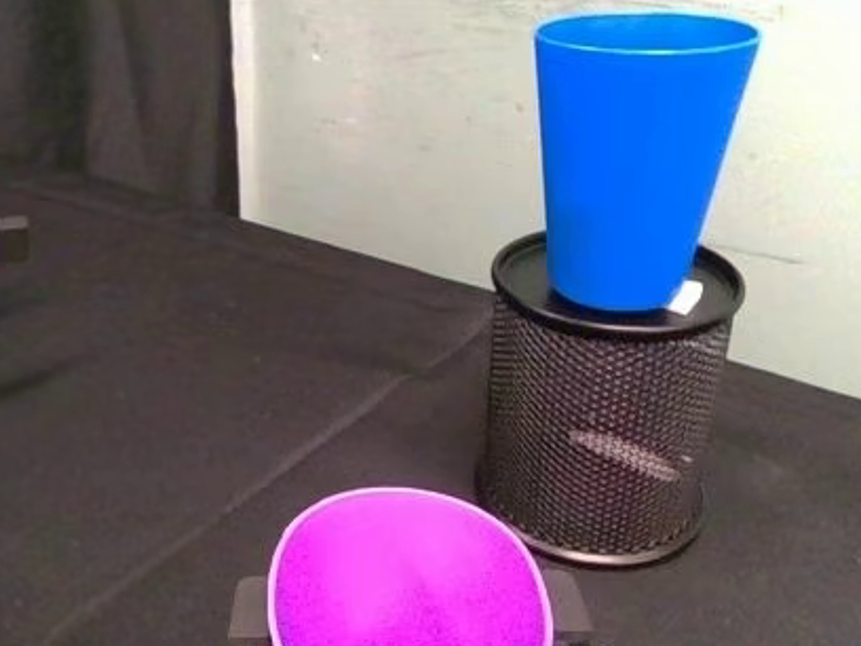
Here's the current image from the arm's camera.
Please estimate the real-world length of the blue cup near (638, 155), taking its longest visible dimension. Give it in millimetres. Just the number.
98
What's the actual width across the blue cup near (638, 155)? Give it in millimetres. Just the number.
52
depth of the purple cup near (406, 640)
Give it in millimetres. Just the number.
173
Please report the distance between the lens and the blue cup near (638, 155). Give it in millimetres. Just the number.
231
